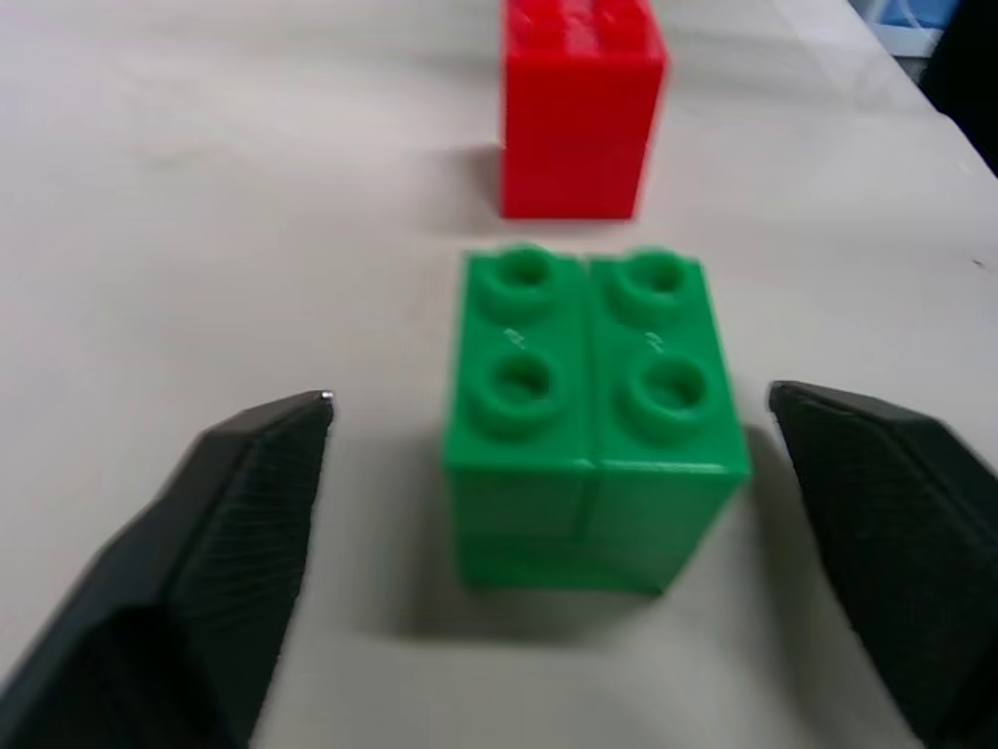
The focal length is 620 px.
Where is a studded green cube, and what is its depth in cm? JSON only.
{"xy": [594, 451], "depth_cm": 6.6}
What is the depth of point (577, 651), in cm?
8.4
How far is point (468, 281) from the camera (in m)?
0.081
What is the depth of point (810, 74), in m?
0.186
